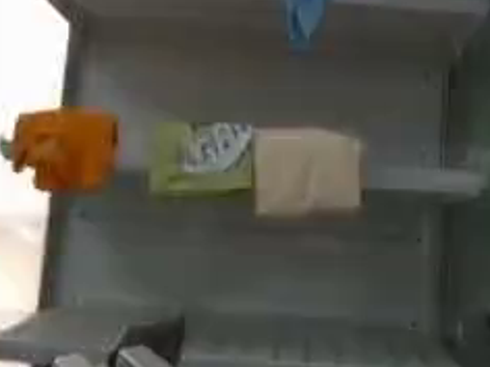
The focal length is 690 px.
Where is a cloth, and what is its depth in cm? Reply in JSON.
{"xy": [308, 160], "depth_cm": 124.1}
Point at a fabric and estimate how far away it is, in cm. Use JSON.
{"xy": [202, 162], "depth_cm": 123.5}
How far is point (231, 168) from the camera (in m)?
1.229
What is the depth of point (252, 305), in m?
1.595
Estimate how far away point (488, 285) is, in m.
1.261
